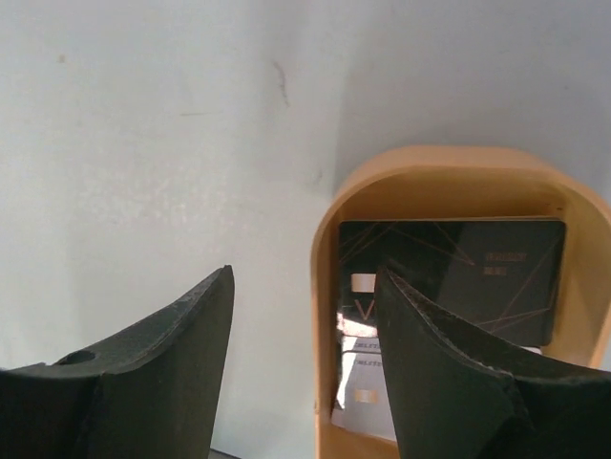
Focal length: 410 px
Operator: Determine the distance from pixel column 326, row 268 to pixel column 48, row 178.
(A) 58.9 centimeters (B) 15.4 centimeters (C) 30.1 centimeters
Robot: B
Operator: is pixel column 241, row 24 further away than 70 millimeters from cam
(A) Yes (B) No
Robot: A
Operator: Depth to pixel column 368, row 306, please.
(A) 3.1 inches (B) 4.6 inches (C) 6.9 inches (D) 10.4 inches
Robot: C
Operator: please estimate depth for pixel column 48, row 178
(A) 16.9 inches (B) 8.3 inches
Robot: B
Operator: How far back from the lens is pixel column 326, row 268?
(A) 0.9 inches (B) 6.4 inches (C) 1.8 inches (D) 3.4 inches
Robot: B
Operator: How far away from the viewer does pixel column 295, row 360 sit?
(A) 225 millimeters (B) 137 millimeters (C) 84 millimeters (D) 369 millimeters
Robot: A
